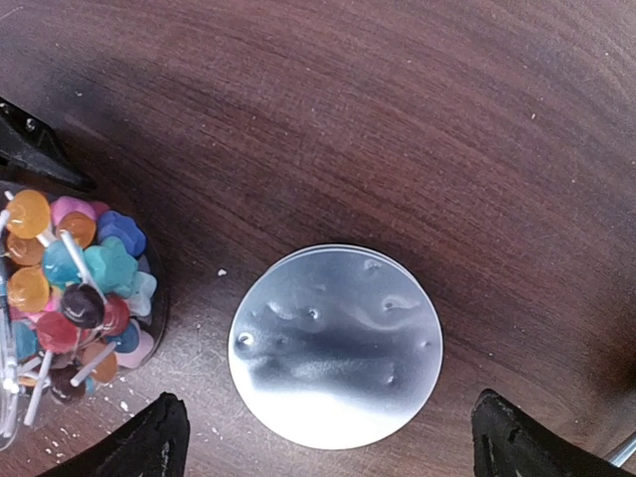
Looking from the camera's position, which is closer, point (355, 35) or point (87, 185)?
point (87, 185)

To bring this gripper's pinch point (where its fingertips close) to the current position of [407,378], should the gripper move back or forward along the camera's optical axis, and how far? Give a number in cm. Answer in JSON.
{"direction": "forward", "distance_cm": 2.9}

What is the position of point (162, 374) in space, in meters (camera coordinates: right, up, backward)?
(-0.074, -0.064, -0.135)

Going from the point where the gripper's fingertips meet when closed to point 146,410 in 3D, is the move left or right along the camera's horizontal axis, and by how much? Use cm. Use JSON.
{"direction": "left", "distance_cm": 5.1}

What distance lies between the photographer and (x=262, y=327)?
0.122 m

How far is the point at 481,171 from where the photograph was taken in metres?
0.136

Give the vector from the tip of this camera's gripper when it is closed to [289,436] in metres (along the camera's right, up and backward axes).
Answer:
(-0.015, -0.028, -0.029)

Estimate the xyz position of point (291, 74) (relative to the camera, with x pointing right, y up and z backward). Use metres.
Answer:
(-0.014, 0.072, -0.139)

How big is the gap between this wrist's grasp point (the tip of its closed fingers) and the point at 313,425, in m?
0.036

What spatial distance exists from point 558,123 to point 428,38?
79mm

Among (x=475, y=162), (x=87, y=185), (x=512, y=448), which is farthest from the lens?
(x=475, y=162)

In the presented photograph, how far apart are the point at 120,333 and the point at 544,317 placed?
0.597ft

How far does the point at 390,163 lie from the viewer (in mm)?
136

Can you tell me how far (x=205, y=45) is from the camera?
140 millimetres

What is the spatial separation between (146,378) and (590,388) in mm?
231

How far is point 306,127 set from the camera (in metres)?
0.138

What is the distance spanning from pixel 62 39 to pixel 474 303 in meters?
0.278

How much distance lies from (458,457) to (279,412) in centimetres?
9.3

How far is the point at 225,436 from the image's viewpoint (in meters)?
0.134

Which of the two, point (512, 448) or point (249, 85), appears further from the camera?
point (249, 85)

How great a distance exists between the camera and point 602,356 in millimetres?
131

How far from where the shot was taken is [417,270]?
135 millimetres

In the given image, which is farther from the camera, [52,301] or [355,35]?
[355,35]

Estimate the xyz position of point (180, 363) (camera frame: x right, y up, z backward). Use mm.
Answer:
(-64, -57, -135)

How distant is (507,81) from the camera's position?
0.449ft

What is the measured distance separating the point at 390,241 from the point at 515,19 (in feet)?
0.477

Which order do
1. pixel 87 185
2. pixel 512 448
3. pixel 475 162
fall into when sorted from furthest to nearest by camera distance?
pixel 475 162 > pixel 87 185 > pixel 512 448
